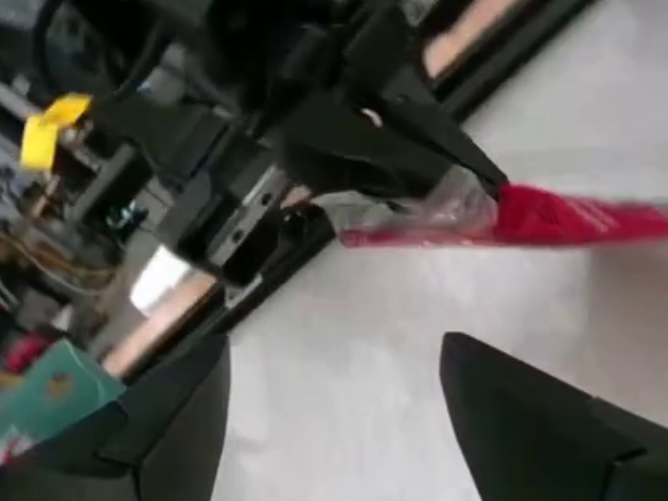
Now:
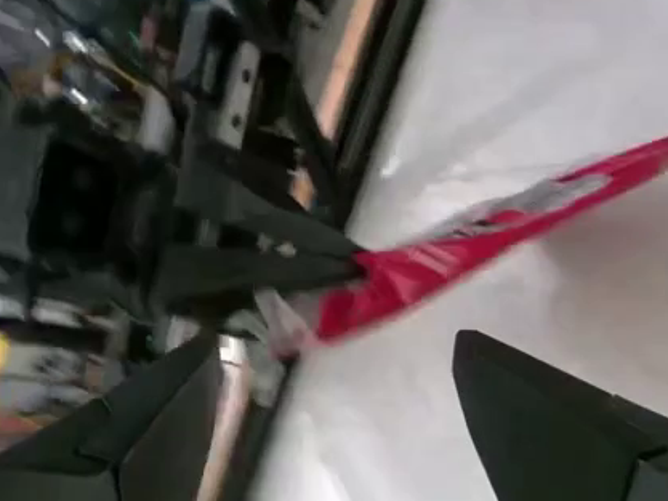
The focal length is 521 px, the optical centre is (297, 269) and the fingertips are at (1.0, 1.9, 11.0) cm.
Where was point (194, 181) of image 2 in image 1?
[369, 44]
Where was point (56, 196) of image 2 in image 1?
out of view
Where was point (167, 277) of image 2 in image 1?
[296, 120]
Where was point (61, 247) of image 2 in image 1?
[218, 42]
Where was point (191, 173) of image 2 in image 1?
[370, 34]
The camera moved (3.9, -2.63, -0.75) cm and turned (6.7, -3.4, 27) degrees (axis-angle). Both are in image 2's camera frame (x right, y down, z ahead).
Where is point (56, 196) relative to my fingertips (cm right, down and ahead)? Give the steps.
Same point in image 1: out of view, so can't triangulate
Depth by eye ~ 19.1 cm
Right of the camera = (x - centre x) * depth / focal length = (56 - 297) * 19.1 / 521 = -8.8 cm
Down from the camera = (y - centre y) * depth / focal length = (196 - 269) * 19.1 / 521 = -2.7 cm
Offset = (right, down, depth) - fingertips = (-8.8, -2.7, 19.1) - (1.0, 1.9, 11.0) = (-9.8, -4.6, 8.1) cm
Between the fingers? no
